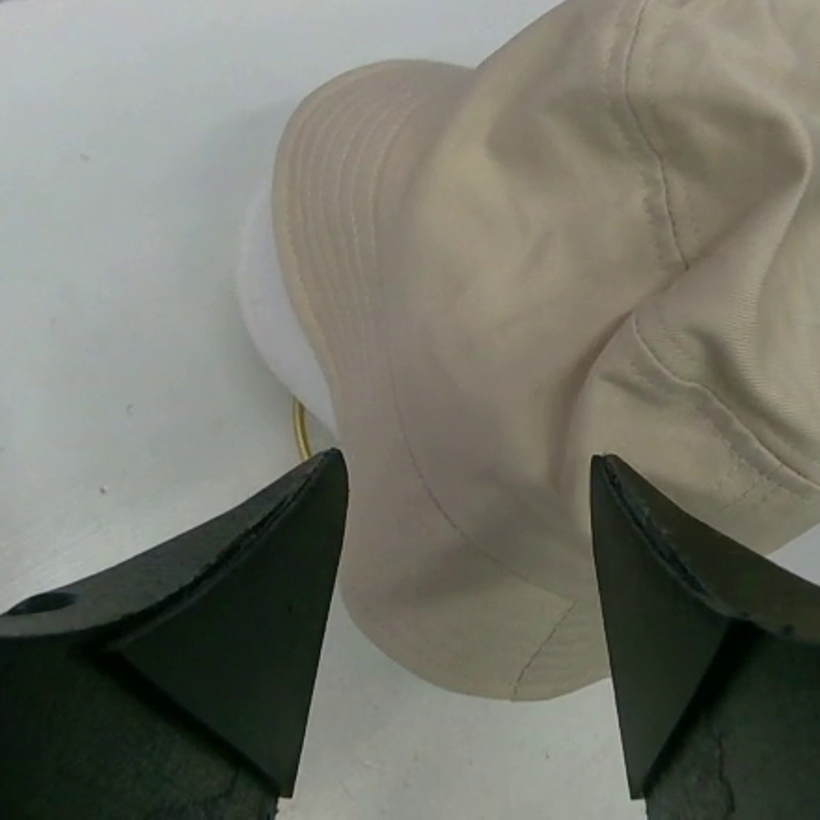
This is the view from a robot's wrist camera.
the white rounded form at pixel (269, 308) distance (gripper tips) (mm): 157
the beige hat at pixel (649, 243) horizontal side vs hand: right
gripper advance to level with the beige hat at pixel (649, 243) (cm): 6
